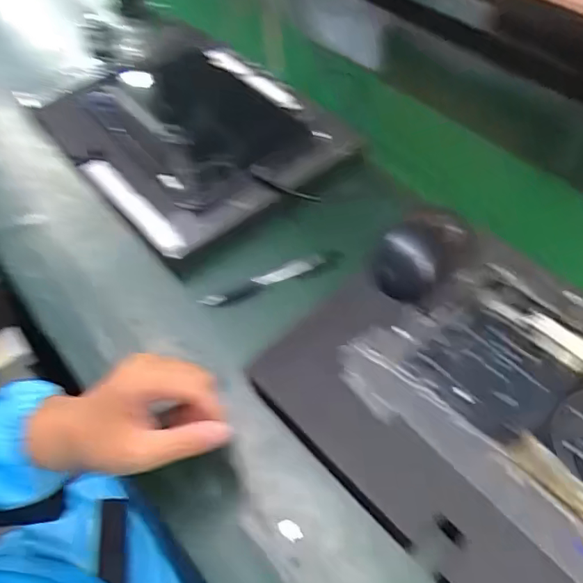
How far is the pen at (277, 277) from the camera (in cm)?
51.3
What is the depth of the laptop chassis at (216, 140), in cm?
62.7
